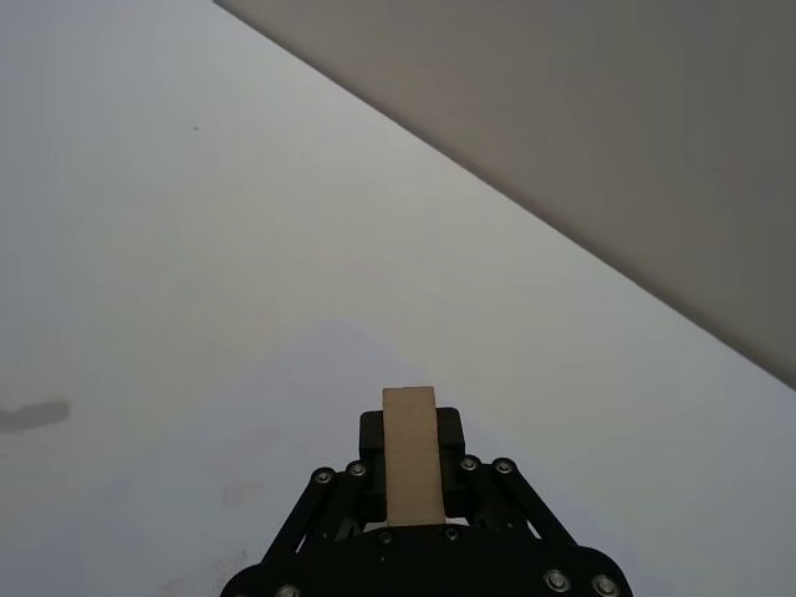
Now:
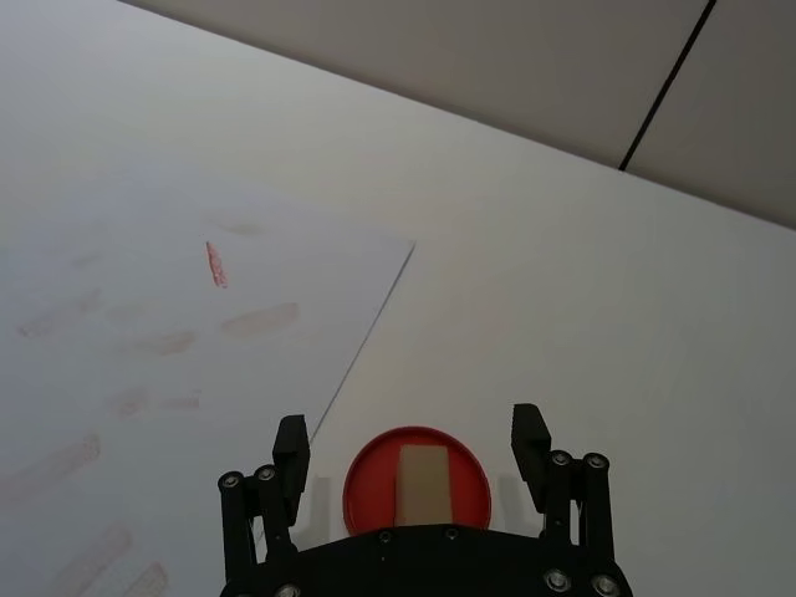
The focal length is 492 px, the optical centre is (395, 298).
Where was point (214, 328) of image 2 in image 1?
out of view
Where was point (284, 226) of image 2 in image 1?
hidden
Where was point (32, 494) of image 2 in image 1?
out of view
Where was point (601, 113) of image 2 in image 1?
out of view
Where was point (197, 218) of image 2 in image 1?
hidden
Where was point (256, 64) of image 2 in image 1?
[478, 204]
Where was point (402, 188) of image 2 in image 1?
[647, 459]
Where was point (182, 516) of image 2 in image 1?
out of view
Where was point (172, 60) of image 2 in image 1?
[383, 177]
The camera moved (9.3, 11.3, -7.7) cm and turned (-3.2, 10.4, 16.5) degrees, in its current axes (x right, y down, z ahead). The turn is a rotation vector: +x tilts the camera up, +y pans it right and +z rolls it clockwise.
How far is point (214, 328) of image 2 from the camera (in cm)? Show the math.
In image 1: out of view, so can't triangulate
Depth ≈ 26.5 cm
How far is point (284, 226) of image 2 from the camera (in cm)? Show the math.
In image 1: hidden, so can't triangulate
Depth ≈ 31.6 cm
